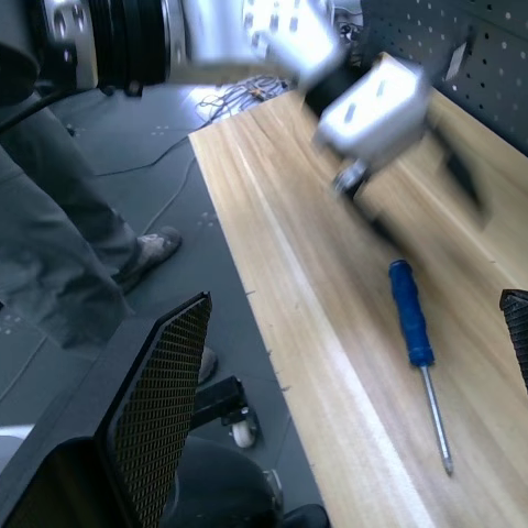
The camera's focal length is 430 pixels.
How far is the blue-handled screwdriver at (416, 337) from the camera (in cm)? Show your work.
True span ≈ 15.1 cm
Edge pixels: (397, 261), (450, 474)
Span in the image = √((450 - 397)² + (474 - 261)²) = 219 px
Distance from the camera = focal length · true span / span in the image = 430 · 15.1 / 219 = 29.6 cm
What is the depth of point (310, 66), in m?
0.242
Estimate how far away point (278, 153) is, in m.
0.470
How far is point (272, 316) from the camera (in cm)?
33.6
